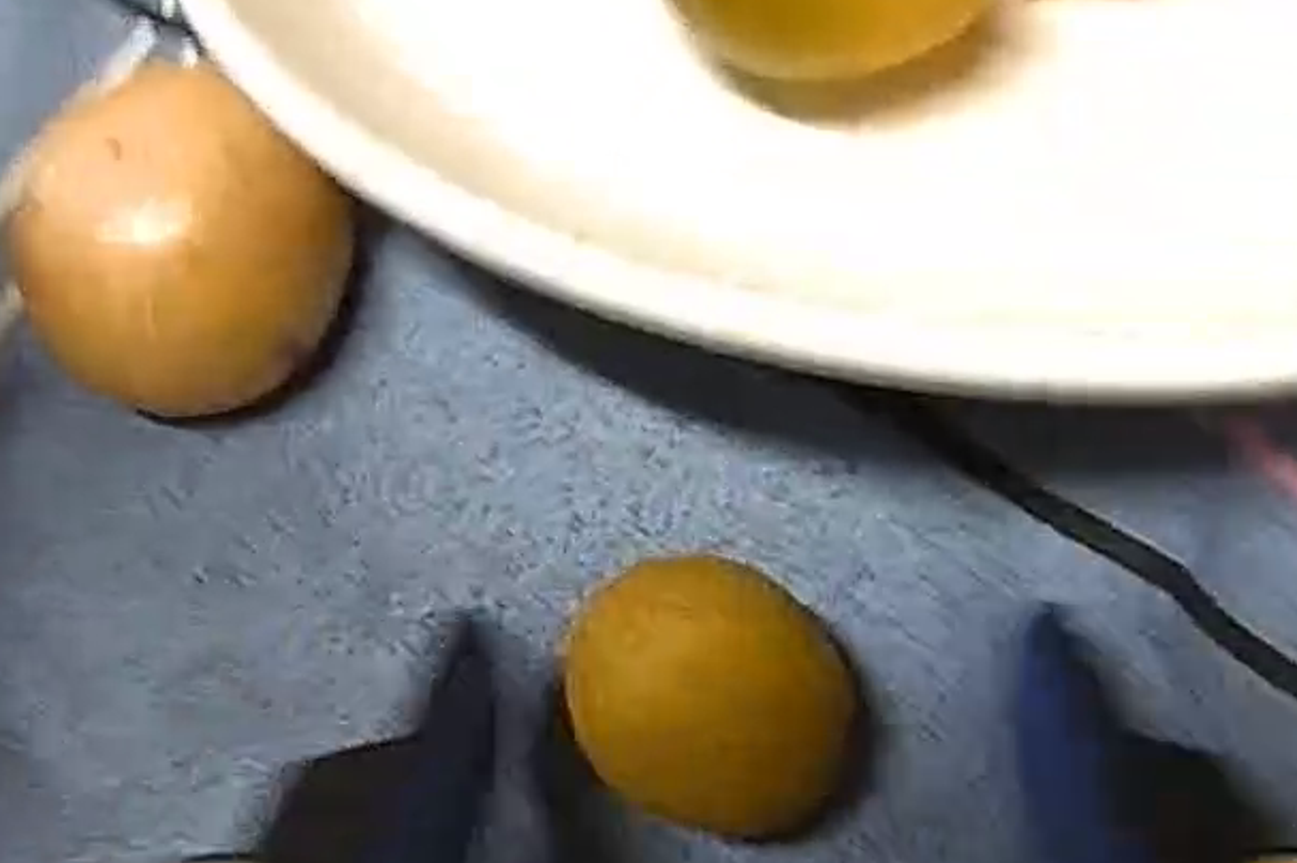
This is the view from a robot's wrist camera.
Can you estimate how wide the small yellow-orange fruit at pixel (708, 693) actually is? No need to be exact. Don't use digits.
three centimetres
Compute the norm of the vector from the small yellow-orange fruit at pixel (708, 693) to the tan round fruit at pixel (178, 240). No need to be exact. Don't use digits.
eight centimetres
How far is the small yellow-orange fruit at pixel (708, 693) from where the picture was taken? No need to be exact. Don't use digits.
eleven centimetres
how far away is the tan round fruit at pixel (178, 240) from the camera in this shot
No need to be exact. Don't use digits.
fourteen centimetres
